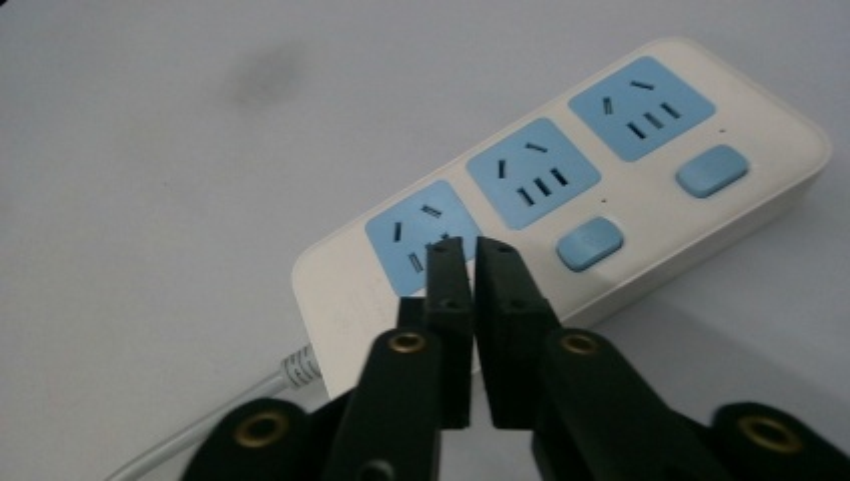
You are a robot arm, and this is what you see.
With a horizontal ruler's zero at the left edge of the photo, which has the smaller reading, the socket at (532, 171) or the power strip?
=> the socket
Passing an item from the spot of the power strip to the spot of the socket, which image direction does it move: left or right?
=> left
